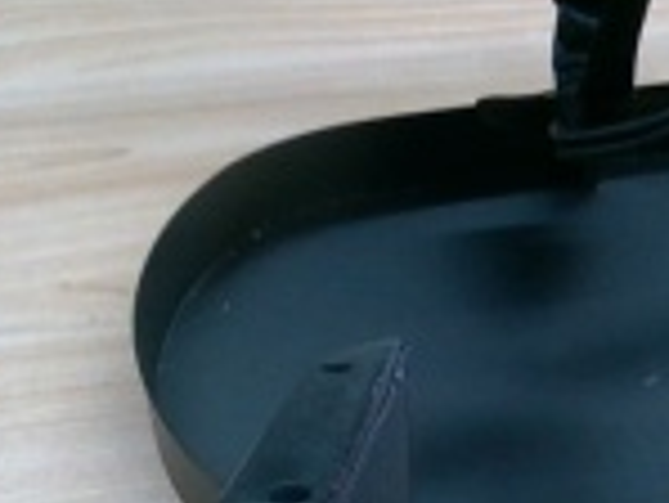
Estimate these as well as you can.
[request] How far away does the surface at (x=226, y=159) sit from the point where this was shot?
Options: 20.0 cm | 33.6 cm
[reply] 33.6 cm
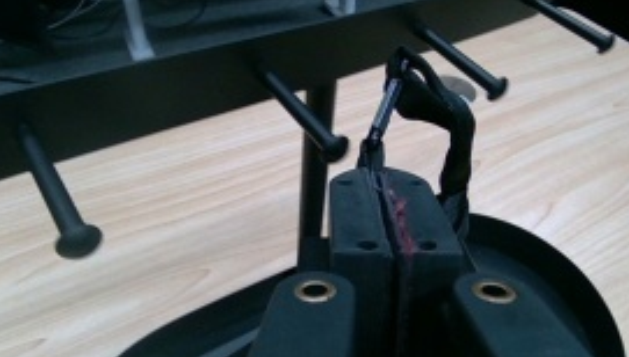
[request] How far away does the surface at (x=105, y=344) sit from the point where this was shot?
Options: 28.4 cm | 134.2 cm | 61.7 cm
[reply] 28.4 cm
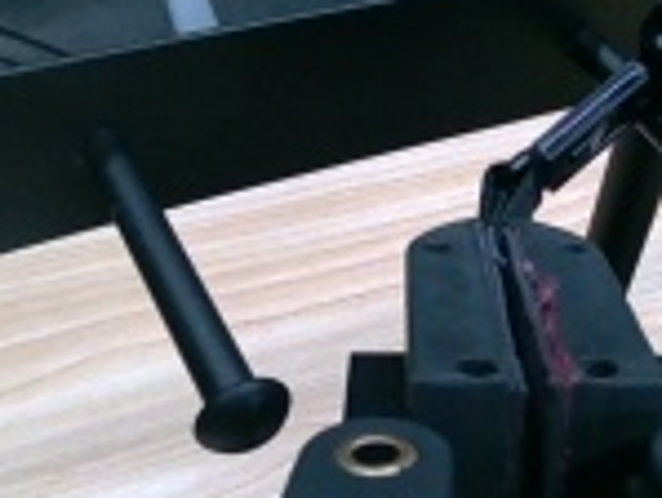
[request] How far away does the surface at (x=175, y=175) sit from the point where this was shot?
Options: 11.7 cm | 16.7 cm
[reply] 11.7 cm
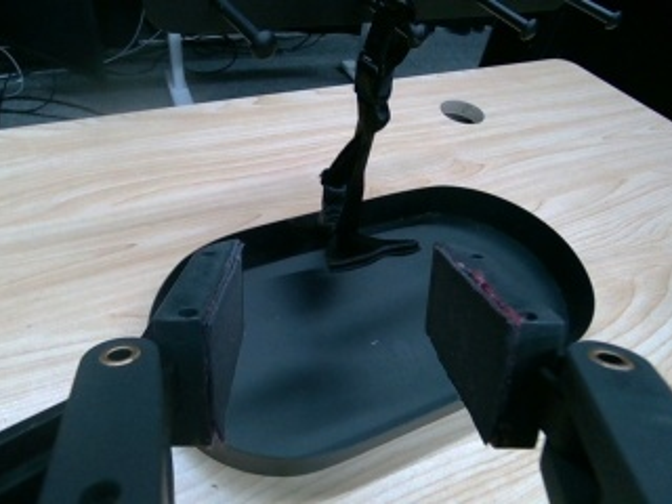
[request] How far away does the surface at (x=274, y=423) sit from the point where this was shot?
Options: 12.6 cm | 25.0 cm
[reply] 25.0 cm
